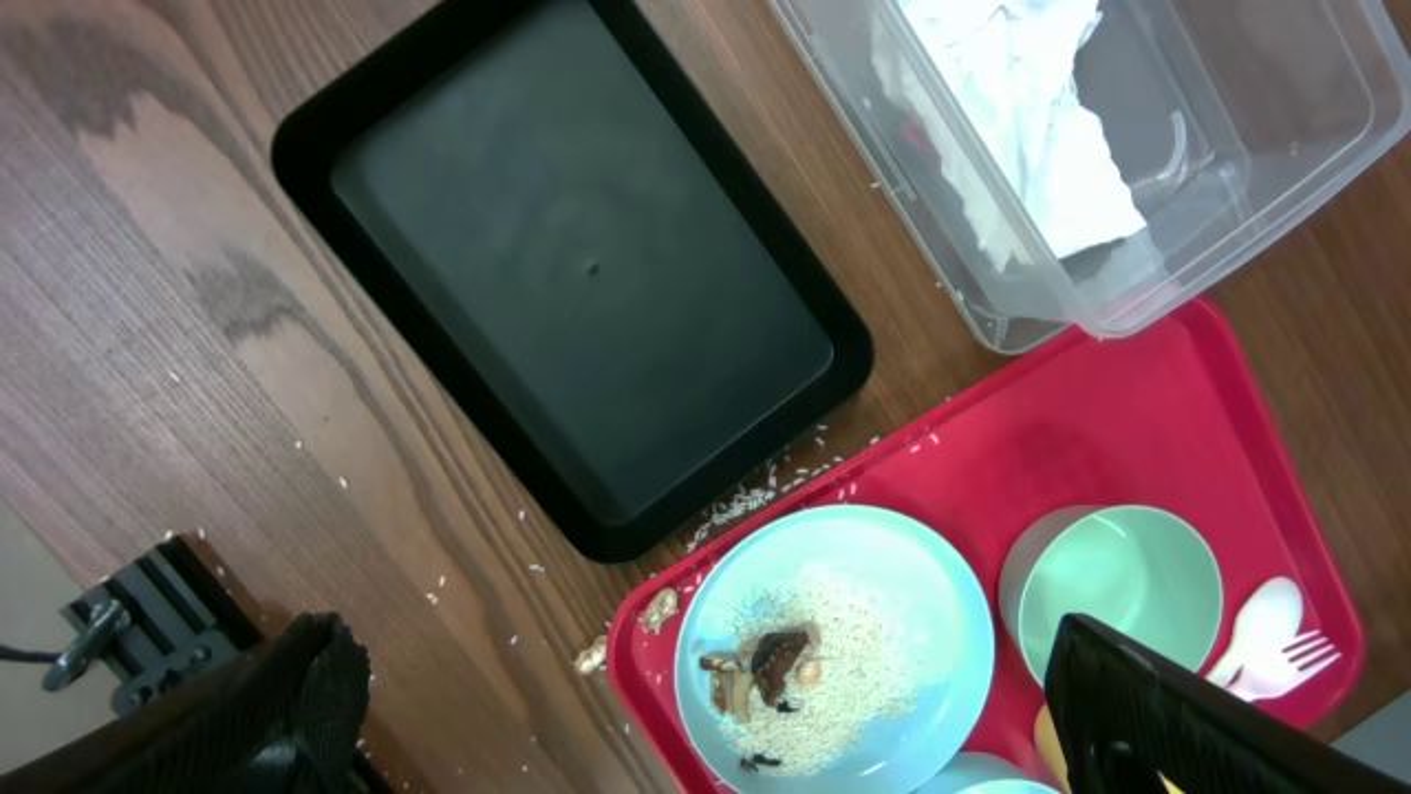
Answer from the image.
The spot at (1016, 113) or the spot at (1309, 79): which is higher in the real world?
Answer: The spot at (1309, 79).
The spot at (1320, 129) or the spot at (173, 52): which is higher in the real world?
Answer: The spot at (1320, 129).
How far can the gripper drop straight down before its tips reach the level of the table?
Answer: Approximately 314 millimeters.
